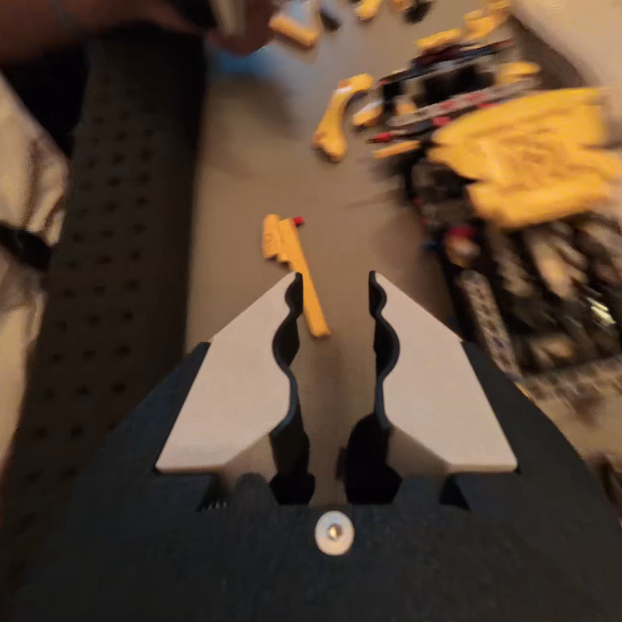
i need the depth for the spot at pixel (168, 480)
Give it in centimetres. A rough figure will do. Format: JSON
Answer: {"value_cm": 6}
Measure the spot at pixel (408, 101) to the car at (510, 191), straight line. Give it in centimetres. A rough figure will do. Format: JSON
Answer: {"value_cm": 12}
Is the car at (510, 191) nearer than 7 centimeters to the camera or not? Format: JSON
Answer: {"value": false}
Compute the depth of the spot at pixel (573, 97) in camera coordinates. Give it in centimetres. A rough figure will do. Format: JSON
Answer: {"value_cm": 13}
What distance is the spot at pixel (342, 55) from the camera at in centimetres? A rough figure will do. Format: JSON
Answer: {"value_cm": 26}
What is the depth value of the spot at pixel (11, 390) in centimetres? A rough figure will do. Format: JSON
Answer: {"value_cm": 27}
